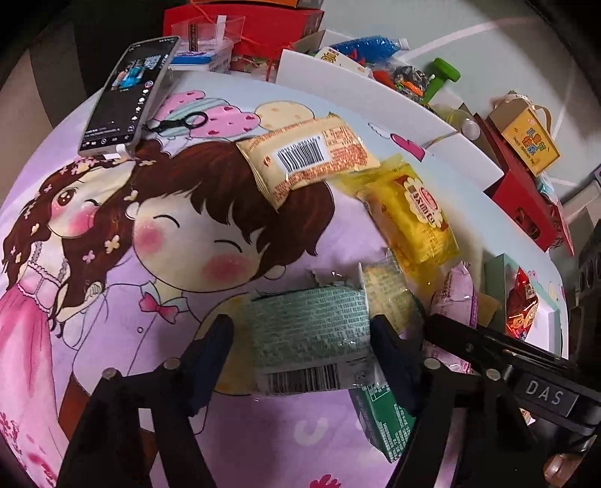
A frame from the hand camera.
the point at (x=194, y=149) z-depth = 163mm
the point at (x=473, y=183) z-depth = 305mm
the point at (x=471, y=235) z-depth = 217mm
the point at (x=406, y=256) z-depth = 162mm
the point at (x=389, y=335) z-depth = 91mm
the point at (x=364, y=72) z-depth = 311mm
distance from camera to the point at (x=419, y=192) = 147mm
the point at (x=389, y=335) ↔ the point at (x=194, y=149) distance = 192mm
